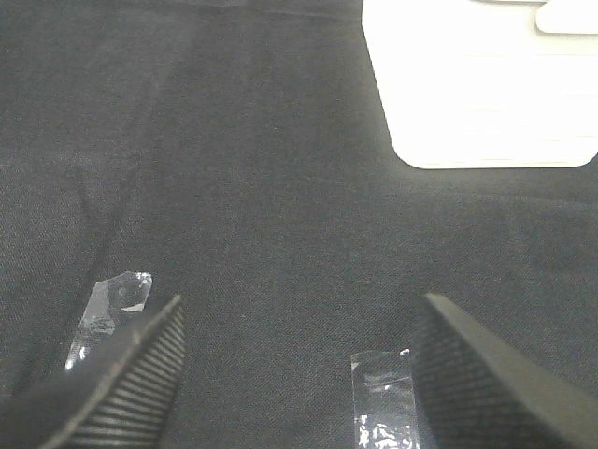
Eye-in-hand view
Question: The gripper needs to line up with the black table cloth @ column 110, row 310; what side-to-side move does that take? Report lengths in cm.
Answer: Left by 14.4cm.

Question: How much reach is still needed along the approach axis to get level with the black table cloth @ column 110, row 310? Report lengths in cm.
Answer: 21.9cm.

